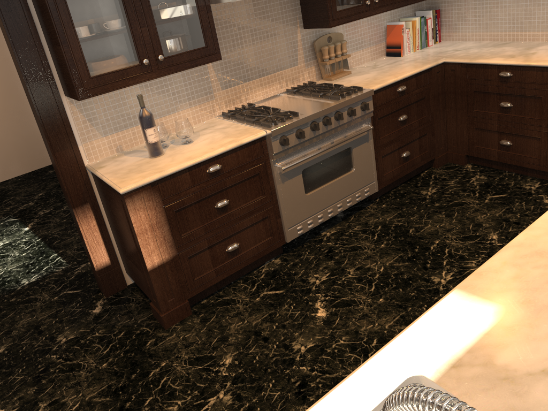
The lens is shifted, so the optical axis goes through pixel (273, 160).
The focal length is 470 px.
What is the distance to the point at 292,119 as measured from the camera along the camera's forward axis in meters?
2.98

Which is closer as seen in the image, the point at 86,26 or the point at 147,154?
the point at 86,26

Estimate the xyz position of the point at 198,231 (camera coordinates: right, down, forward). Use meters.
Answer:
(-0.44, 0.41, 2.76)

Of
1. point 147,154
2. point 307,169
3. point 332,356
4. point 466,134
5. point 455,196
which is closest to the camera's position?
point 332,356

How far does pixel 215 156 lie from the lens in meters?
2.73

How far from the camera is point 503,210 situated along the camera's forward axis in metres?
3.27

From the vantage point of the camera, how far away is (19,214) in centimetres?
473

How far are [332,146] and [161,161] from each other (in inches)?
45.2

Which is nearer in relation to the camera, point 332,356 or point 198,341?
point 332,356

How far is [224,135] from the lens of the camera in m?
2.95

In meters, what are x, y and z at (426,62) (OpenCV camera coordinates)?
(1.22, -0.78, 3.77)

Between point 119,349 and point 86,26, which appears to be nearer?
point 86,26

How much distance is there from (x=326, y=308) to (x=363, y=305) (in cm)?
21

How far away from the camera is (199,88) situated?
3.25m

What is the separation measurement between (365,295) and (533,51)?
2.27 meters

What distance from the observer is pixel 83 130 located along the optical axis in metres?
2.84

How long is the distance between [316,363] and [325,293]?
526 millimetres

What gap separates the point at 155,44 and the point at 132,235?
1.08 metres

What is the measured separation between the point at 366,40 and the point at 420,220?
5.48 feet

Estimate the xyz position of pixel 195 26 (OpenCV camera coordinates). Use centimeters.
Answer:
(-47, -80, 282)

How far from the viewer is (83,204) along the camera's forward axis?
115 inches

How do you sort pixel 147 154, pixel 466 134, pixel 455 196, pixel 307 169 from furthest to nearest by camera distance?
pixel 466 134
pixel 455 196
pixel 307 169
pixel 147 154

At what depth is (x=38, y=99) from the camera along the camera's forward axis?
2.66 m
